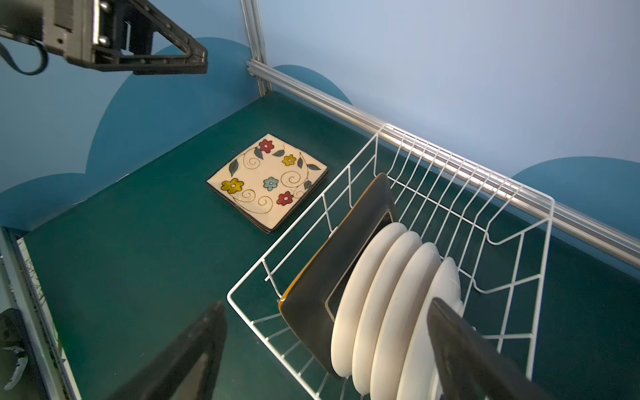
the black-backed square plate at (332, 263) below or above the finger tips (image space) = Above.
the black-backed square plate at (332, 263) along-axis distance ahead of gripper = 11.2cm.
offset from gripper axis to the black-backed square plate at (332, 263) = Right by 1.4cm and down by 8.9cm.
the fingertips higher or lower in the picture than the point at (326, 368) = Higher.
